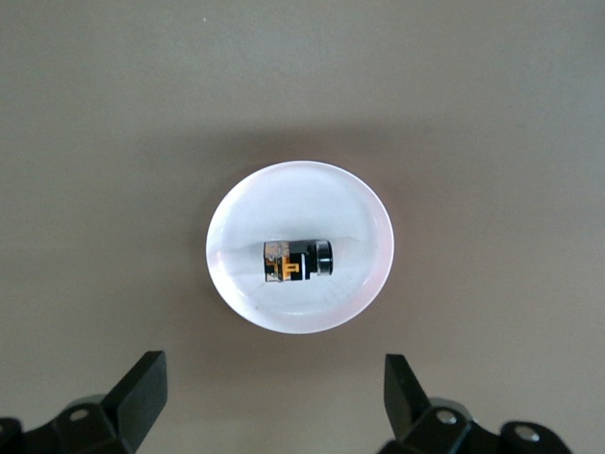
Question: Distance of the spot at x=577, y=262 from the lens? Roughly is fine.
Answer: About 41 cm.

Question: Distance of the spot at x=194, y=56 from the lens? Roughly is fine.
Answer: About 32 cm.

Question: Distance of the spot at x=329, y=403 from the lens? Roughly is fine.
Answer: About 46 cm.

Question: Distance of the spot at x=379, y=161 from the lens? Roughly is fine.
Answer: About 36 cm.

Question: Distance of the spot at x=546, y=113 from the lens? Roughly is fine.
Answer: About 36 cm.

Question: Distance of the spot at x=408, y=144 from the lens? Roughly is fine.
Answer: About 36 cm.

